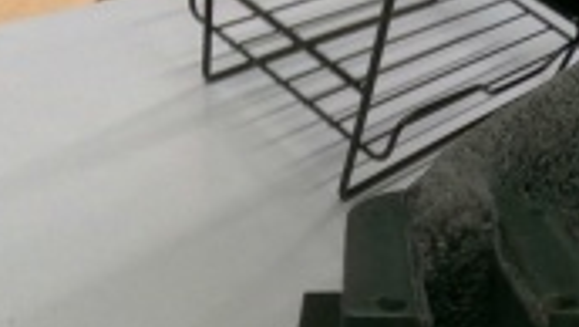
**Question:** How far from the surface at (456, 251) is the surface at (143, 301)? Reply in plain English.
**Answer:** The distance is about 0.216m.

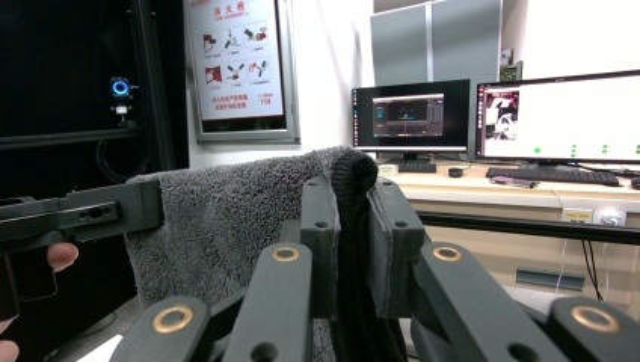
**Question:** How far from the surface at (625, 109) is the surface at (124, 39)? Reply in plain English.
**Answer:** The distance is about 2.090m.

